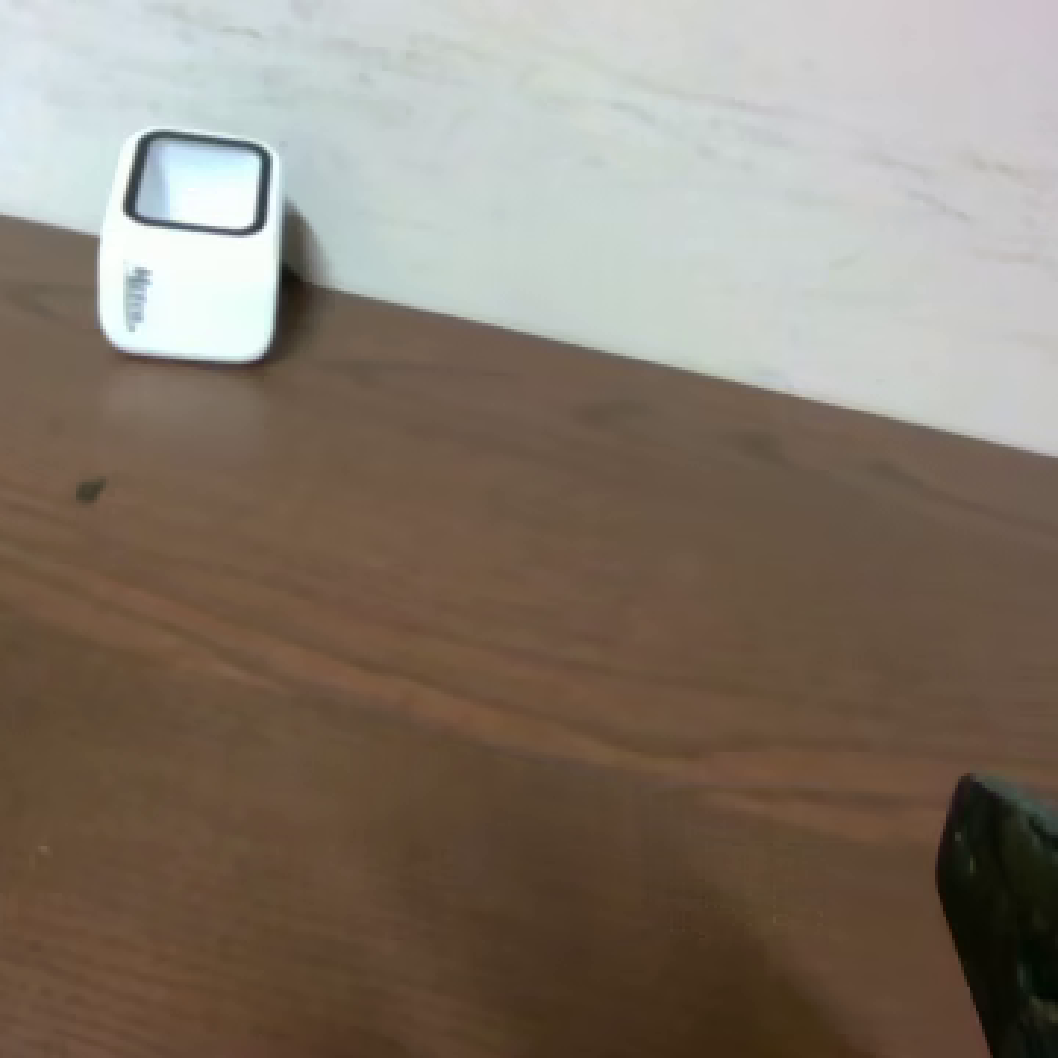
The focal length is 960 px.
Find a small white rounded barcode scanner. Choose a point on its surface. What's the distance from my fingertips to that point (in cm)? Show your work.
Where the fingertips would meet: at (442, 875), depth ~ 9.5 cm
Small white rounded barcode scanner: at (195, 204), depth ~ 49.3 cm
Forward = object depth - fingertip depth = 49.3 - 9.5 = 39.8 cm
Right of the fingertips ~ -12.9 cm
Down from the fingertips ~ -20.1 cm
Total distance = sqrt(forward**2 + right**2 + down**2) = sqrt(39.8**2 + (-12.9)**2 + (-20.1)**2) = 46.4 cm
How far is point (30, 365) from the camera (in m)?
0.46
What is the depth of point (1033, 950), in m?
0.08
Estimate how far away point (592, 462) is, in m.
0.47
